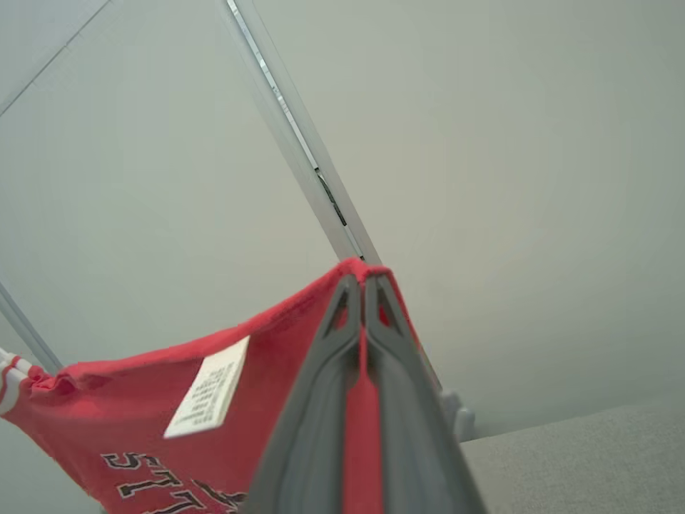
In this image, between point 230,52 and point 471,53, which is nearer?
point 471,53

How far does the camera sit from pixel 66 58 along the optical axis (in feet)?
2.27

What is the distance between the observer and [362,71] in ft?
1.96

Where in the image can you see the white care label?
[209, 395]

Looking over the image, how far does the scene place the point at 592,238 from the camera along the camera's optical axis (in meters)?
0.60

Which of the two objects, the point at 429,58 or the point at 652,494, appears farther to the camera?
the point at 429,58

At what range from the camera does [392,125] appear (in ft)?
2.03

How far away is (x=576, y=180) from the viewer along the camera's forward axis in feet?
1.91

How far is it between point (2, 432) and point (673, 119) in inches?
64.59

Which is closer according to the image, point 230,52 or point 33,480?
point 230,52

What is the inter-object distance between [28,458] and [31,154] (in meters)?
0.83

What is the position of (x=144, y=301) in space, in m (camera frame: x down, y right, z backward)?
(0.109, -0.476, -0.855)

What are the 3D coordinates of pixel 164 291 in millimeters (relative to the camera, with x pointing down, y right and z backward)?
(82, -416, -833)

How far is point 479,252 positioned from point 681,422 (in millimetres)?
367

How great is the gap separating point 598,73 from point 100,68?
35.07 inches

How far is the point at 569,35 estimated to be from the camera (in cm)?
51.6

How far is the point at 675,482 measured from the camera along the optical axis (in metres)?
0.32

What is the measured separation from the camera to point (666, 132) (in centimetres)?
52.6
